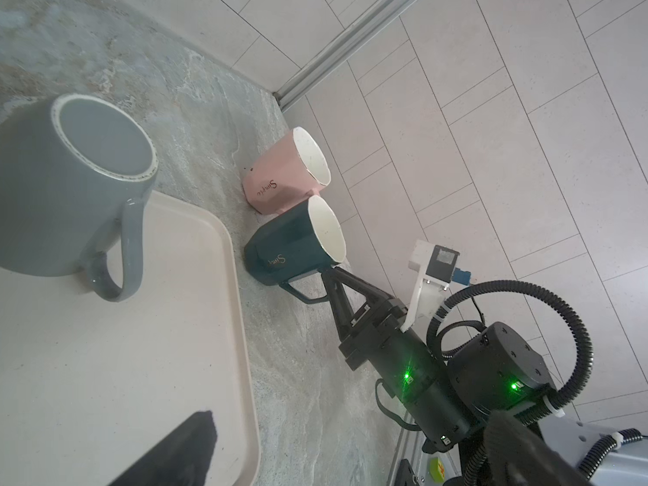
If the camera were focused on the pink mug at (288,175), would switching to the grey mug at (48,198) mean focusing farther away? No
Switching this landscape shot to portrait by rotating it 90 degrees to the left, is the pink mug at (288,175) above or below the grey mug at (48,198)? Above
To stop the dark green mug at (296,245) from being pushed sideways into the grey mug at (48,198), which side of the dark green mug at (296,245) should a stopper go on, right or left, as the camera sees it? Left
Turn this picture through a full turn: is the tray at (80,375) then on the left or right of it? Left
